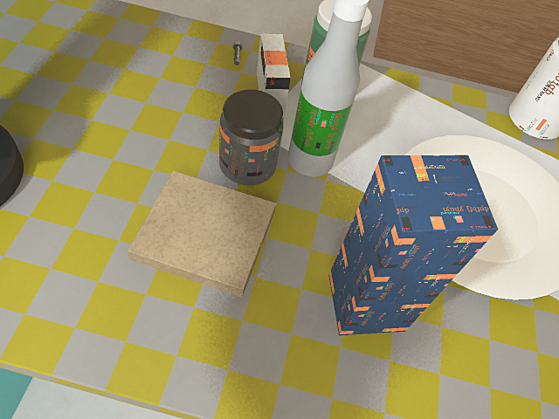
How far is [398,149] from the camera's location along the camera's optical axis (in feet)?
2.188

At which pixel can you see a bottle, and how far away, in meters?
(327, 92), 0.510 meters

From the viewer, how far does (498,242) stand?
59.5 cm

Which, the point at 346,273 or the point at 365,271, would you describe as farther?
the point at 346,273

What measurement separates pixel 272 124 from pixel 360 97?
23.3 centimetres

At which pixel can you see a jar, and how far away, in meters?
[250, 136], 0.531 meters

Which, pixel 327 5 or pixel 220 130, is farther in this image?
pixel 327 5

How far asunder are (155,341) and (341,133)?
11.96 inches

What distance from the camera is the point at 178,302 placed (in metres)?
0.511

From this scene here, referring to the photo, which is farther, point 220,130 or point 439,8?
point 439,8

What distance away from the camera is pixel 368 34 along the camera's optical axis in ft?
2.032

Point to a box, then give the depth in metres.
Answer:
[203,233], 0.537 metres

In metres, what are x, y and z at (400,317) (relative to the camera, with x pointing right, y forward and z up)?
(0.118, 0.483, -0.105)

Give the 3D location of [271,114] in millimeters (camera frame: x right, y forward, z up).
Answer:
(-9, 541, 104)

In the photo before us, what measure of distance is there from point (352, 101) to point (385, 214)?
204 mm

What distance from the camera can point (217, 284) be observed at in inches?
20.22

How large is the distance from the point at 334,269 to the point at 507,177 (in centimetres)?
29.5

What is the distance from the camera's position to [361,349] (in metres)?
0.505

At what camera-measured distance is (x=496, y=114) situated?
730mm

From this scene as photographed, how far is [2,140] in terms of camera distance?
557mm
